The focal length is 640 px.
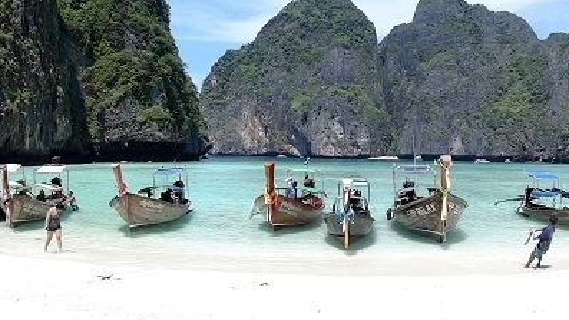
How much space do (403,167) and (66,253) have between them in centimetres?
1385

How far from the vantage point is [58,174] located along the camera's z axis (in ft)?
85.9

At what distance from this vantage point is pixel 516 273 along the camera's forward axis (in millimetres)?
13823

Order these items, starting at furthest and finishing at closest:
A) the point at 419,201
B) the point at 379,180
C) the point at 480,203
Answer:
the point at 379,180 → the point at 480,203 → the point at 419,201

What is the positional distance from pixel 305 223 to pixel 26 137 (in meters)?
52.0

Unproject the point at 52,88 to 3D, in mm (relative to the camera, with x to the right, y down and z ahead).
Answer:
(-26448, -8149, 72439)

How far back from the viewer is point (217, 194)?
37059 millimetres

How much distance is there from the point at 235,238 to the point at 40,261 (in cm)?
662

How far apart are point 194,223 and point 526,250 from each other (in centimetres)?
1137

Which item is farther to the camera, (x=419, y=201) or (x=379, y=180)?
(x=379, y=180)

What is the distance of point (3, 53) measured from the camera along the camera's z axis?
206 ft

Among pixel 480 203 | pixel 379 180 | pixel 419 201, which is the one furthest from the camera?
pixel 379 180

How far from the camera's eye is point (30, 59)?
6821cm

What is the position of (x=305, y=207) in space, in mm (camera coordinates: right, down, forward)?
(716, 1598, 21622)

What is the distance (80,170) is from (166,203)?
141 ft

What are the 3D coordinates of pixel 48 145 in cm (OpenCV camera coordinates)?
(-2634, -159, 7090)

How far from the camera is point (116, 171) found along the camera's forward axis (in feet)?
64.7

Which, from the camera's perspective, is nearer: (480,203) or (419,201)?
(419,201)

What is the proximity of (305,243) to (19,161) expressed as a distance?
185ft

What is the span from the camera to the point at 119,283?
38.5 feet

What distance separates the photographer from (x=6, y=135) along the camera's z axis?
63186 mm

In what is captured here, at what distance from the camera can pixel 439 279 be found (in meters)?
12.9
